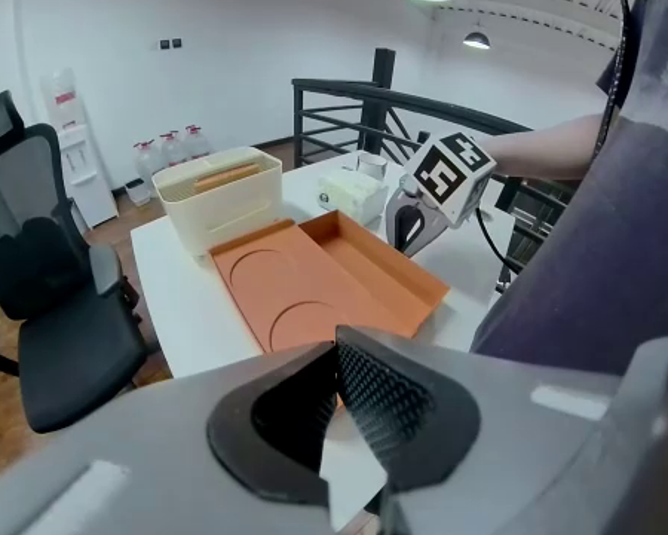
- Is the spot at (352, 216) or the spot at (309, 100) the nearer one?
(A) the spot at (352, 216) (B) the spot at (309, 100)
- (A)
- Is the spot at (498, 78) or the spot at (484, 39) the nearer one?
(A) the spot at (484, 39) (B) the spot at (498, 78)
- (A)
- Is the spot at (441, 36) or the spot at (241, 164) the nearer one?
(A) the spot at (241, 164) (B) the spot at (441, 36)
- (A)
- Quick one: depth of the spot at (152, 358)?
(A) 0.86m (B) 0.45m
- (A)
